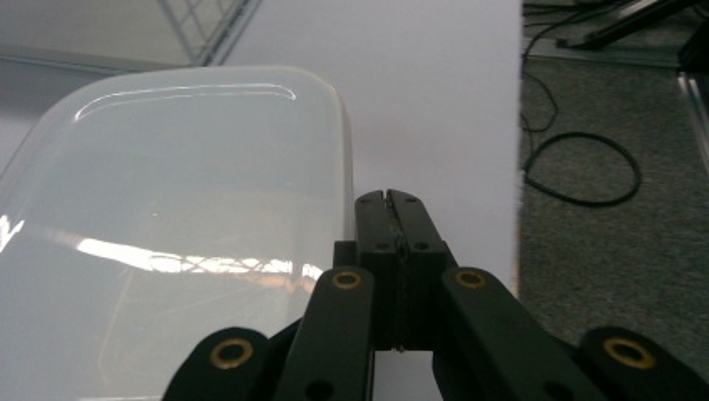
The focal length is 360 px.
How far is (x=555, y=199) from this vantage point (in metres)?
0.691

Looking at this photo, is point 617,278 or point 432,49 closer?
point 432,49

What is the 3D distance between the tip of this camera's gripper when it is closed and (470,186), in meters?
0.084

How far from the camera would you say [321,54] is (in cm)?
23.5

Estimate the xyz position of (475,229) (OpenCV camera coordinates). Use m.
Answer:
(0.056, 0.014, 0.168)

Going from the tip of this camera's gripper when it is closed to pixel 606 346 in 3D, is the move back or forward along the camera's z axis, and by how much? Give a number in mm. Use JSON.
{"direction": "back", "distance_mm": 57}

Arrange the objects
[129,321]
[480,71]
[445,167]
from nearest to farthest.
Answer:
[129,321]
[445,167]
[480,71]

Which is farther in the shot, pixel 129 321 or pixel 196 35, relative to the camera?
pixel 196 35

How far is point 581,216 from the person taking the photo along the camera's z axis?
0.671m

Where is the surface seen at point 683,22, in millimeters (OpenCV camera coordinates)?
(836, -452, 921)

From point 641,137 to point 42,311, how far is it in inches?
38.01

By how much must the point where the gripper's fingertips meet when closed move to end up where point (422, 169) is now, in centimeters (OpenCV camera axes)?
(2.6, -2.2, 7.4)

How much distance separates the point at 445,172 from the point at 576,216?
2.005 feet

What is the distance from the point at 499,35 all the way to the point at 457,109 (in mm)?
69

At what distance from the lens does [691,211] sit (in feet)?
2.187

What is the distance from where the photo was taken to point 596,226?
66.0 centimetres

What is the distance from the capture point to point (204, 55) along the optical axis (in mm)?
222

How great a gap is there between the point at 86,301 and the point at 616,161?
870mm

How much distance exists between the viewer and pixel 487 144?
19.1 cm

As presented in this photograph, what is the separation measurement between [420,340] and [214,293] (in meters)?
0.109

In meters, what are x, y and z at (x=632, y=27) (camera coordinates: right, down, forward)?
(0.682, -0.422, 0.882)

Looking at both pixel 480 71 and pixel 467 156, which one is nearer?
pixel 467 156

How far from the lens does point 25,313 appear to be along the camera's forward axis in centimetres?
15.9

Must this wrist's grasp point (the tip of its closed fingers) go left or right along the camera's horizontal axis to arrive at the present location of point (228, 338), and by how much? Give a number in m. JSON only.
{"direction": "left", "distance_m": 0.029}

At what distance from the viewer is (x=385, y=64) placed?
0.742ft

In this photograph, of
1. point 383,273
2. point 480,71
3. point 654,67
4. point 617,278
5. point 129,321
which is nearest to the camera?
point 383,273

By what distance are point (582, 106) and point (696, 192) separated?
10.58 inches
